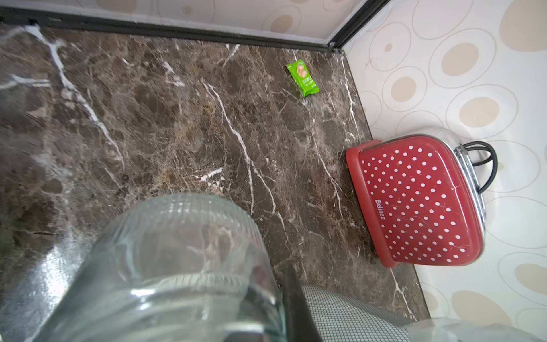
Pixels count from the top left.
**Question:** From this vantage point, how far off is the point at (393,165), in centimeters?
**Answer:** About 38.7 centimeters

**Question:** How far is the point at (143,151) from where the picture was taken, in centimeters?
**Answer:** About 27.2 centimeters

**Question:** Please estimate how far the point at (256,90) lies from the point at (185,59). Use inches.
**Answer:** About 5.3 inches

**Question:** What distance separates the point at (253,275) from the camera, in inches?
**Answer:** About 2.9 inches

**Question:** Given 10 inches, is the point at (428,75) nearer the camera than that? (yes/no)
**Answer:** No

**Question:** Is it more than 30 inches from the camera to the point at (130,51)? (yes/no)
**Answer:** No

